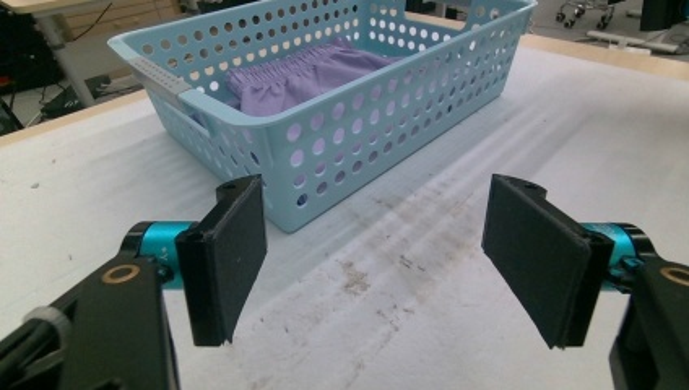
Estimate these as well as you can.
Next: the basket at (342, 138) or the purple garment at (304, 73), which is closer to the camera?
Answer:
the basket
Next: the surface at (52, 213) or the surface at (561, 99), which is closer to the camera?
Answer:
the surface at (52, 213)
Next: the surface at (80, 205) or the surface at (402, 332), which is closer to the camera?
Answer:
the surface at (402, 332)
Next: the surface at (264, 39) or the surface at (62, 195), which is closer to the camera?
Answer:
the surface at (62, 195)
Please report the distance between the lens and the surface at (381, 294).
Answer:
185 mm
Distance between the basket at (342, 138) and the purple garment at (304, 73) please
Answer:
168 mm
